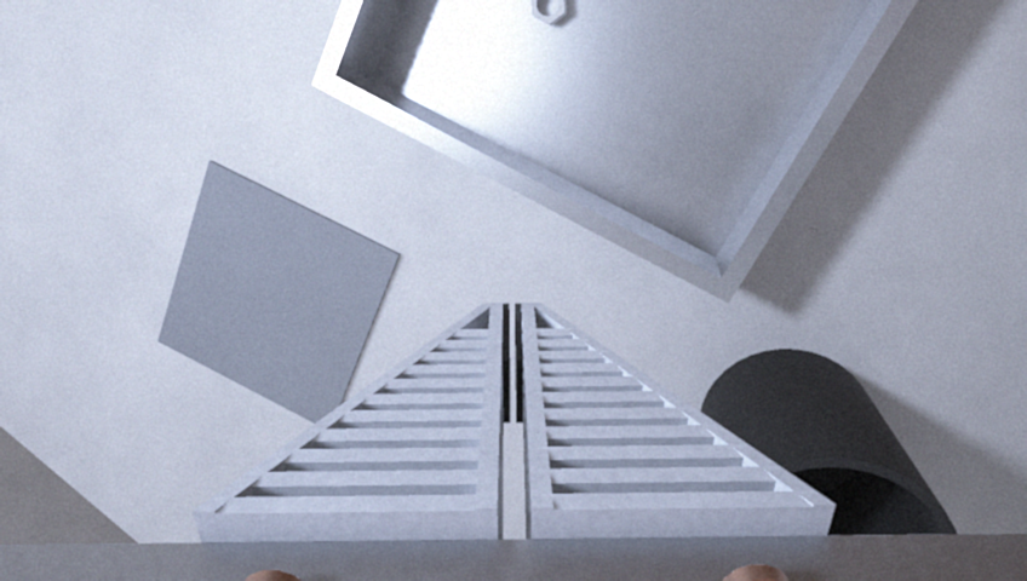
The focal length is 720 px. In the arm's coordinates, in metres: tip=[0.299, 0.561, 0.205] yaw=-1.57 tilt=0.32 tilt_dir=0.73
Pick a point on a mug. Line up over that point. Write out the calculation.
Mug: pixel (826, 430)
Going straight down, the gripper lands at: (618, 179)
Error right in the image ≈ 0.073 m
Error up in the image ≈ -0.070 m
Image right, in the arm's axes = (cos(yaw), sin(yaw)) = (cos(-1.57), sin(-1.57)) = (0.001, -1.000)
Image up, in the arm's axes = (-sin(yaw), cos(yaw)) = (1.000, 0.001)
Move = error right * image right + error up * image up = 0.073 * (0.001, -1.000) + (-0.070) * (1.000, 0.001) = (-0.070, -0.073) m
New position = tip + move = (0.299, 0.561) + (-0.070, -0.073) = (0.229, 0.488) m
Length of the move = sqrt((-0.070)^2 + (-0.073)^2) = 0.101 m
Lined up before moving (within 0.02 m)? 0.101 >= 0.02, so no
